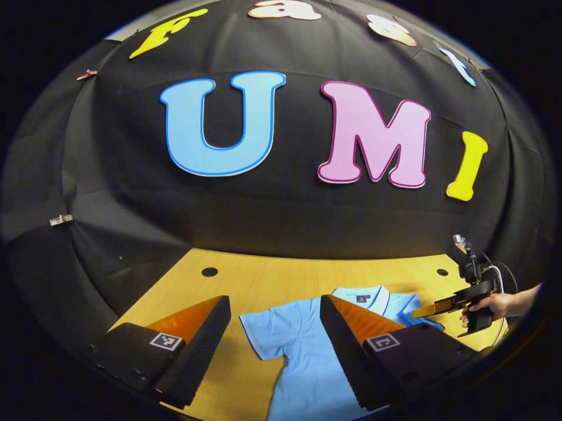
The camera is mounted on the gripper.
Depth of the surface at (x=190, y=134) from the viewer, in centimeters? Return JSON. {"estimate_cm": 39.7}
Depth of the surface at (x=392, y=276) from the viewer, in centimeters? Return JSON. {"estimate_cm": 52.2}
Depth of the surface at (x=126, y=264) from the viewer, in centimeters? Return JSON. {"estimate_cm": 54.4}
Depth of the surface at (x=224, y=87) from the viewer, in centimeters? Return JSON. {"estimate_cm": 35.1}
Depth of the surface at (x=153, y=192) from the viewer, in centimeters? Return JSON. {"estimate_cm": 47.5}
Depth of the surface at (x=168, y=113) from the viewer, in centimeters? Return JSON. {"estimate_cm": 36.7}
